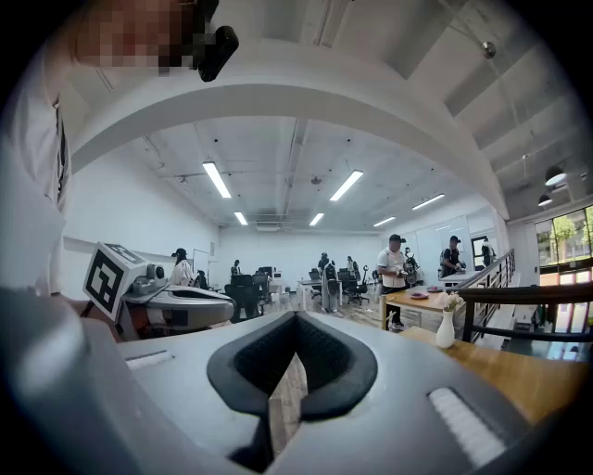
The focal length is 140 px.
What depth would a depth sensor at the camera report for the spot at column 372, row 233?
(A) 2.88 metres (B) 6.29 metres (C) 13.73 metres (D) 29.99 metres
(B)
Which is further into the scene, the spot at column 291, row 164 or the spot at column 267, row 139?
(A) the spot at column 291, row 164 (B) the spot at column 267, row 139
(A)
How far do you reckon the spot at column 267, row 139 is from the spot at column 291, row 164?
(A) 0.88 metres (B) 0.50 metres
(A)
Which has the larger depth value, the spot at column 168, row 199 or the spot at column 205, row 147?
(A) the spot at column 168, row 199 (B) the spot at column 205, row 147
(A)
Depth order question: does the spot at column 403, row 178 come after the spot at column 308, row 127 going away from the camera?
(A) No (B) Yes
(B)
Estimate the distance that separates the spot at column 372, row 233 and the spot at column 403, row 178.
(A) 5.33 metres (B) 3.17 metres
(B)
